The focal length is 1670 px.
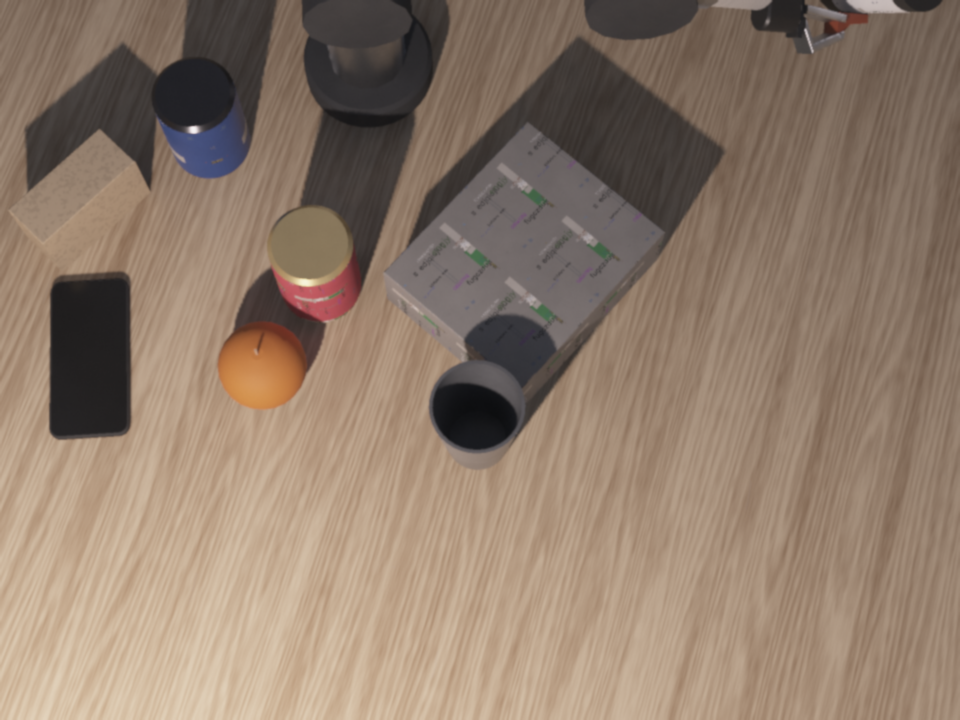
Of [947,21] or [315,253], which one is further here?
[947,21]

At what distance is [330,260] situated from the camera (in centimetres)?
142.6

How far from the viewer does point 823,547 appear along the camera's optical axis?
1.465 metres

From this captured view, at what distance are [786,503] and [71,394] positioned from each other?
64.4cm

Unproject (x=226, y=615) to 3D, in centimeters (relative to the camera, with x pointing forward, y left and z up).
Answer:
(144.9, 22.0, -22.1)

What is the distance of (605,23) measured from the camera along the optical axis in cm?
137.3

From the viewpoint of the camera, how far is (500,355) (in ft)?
4.725

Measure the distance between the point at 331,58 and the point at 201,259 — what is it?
22.0 cm

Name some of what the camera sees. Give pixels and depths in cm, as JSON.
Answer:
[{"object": "can", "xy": [315, 263], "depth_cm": 142.5}, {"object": "box", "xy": [524, 261], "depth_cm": 146.5}]

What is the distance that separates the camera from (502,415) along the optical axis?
4.842 ft

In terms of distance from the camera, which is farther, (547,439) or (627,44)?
(627,44)

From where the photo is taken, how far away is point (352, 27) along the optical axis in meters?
1.409

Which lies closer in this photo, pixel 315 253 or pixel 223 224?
pixel 315 253

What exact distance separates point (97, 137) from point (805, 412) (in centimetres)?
68.1

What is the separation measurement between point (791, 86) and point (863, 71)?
0.071m

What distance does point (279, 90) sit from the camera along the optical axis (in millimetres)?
1593

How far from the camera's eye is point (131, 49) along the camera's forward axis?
1.605 meters

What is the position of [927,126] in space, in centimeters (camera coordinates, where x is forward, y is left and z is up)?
(158.0, -42.3, 22.1)
